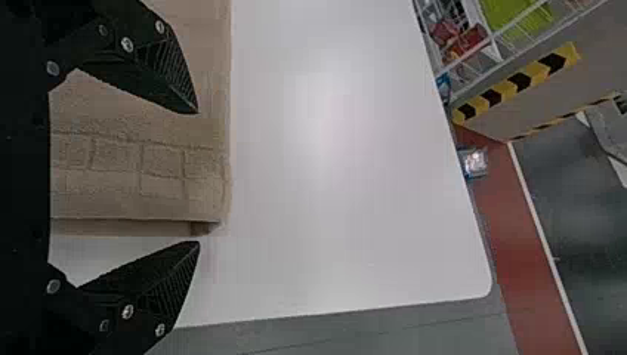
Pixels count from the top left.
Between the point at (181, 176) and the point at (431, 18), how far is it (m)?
Somewhere around 2.758 m.
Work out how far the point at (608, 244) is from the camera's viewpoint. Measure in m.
Roughly 3.498 m from the viewpoint.
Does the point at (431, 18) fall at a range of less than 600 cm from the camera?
Yes
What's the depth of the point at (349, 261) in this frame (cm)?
32.4 cm from the camera.
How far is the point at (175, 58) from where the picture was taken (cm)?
Somewhere near 16.4 cm.
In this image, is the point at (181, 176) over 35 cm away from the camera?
No
